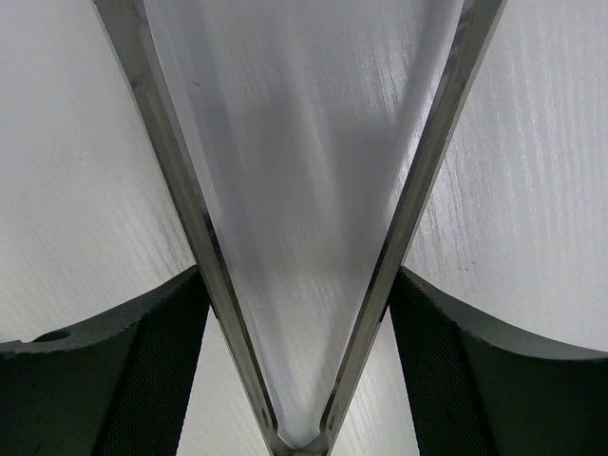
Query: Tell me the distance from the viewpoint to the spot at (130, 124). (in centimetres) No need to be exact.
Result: Looks like 13 centimetres.
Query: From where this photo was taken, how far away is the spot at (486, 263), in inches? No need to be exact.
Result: Looks like 6 inches.
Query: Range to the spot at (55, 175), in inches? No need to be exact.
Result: It's about 5 inches away.
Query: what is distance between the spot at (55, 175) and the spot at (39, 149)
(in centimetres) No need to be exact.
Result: About 1 centimetre.
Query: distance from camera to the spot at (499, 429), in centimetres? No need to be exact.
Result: I'd estimate 7 centimetres.
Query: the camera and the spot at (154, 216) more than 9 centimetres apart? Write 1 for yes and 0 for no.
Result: 1
